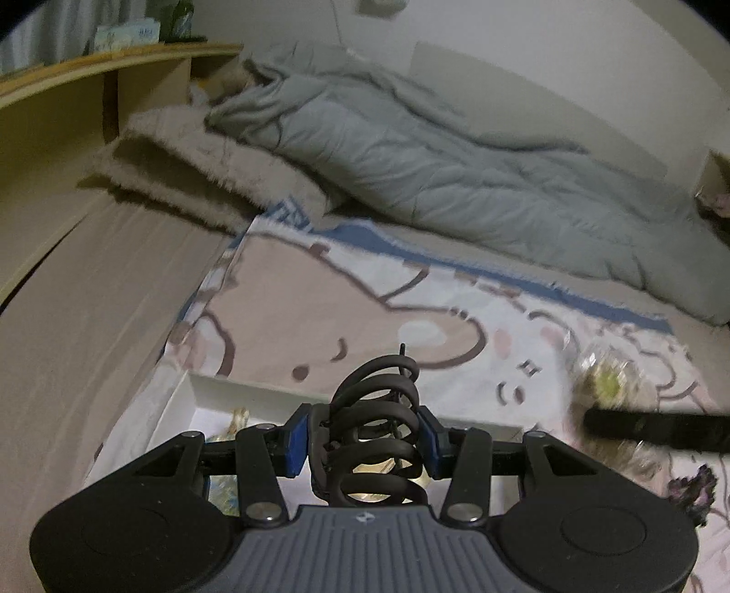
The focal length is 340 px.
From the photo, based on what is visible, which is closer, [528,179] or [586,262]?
[586,262]

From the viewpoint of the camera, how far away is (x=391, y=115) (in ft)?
2.131

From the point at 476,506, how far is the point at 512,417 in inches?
13.13

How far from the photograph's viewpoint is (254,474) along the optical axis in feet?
0.245

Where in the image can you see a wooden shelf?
(91, 91)

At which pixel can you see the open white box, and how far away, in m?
(255, 387), 0.269 m

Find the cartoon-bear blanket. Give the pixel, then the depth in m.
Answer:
(365, 300), 0.446 m

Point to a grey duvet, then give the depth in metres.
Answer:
(456,159), 0.668 metres

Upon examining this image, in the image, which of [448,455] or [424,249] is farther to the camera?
[424,249]

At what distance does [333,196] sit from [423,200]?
172 mm

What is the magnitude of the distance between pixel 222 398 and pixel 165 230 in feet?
1.199

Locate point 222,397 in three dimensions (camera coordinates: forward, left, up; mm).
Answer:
(276, 123, -55)

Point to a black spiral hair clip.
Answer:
(373, 429)

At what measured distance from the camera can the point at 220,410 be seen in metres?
0.285

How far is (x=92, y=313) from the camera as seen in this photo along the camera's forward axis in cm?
33.3

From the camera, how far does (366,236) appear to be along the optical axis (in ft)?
1.667

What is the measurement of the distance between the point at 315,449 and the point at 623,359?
59.0 centimetres

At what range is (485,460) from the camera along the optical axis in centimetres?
8.0

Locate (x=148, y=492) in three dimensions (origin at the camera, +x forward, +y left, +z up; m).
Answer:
(0.059, 0.048, -0.035)

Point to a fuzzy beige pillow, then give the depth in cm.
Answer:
(191, 172), 48.3 cm

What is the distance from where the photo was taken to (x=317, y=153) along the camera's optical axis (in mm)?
518

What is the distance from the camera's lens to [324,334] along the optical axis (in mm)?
395
